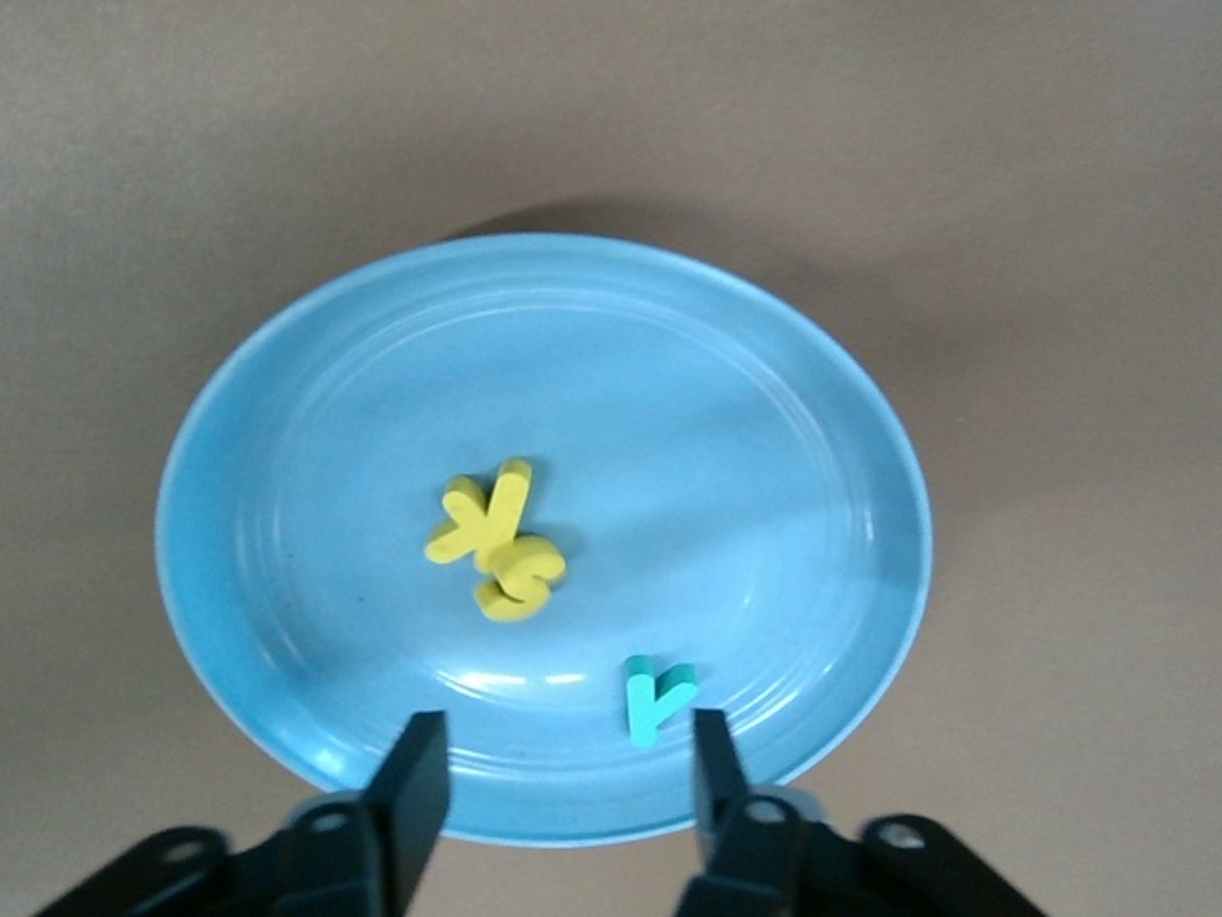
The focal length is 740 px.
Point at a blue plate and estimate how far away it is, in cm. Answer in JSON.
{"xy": [732, 501], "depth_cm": 20.0}
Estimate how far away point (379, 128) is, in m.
0.157
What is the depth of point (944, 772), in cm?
27.2
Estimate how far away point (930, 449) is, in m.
0.203
